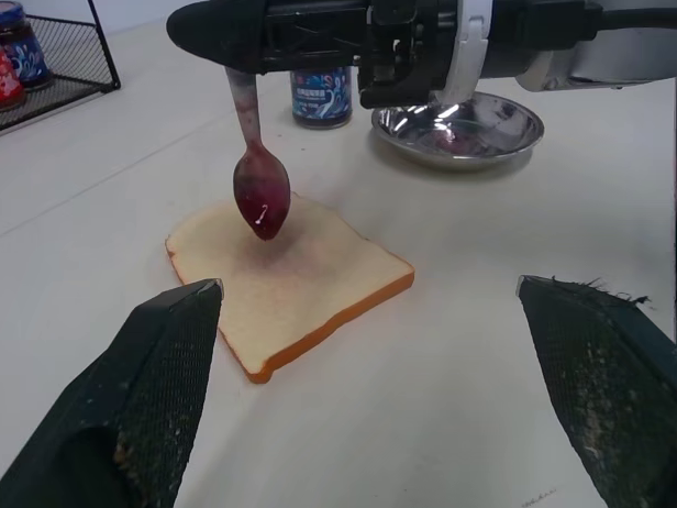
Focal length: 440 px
Looking at the surface at x=178, y=30 and the bread slice at x=288, y=280, what sits nearer the lens is the surface at x=178, y=30.
Looking at the surface at x=219, y=51 and the spoon at x=256, y=169, what sits nearer the lens is the surface at x=219, y=51.
Looking at the surface at x=450, y=411 and the surface at x=567, y=289, what sits nearer the lens is the surface at x=567, y=289.
Looking at the surface at x=633, y=475 and the surface at x=419, y=474, what sits nearer the lens is the surface at x=633, y=475.
